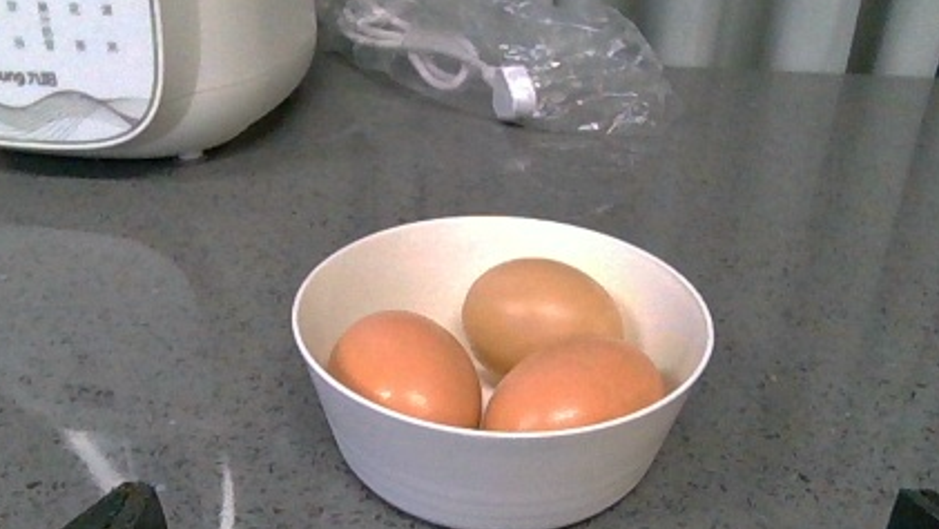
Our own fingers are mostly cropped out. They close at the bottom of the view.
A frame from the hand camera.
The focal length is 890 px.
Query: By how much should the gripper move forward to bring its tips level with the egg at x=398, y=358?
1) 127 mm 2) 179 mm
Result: 1
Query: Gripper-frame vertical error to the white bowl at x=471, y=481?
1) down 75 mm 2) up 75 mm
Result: 1
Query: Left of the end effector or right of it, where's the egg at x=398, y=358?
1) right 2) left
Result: 2
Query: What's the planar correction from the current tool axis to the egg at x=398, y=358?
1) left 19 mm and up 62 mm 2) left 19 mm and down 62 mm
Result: 2
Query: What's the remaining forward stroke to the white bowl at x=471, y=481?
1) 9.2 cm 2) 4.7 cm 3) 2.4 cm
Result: 1
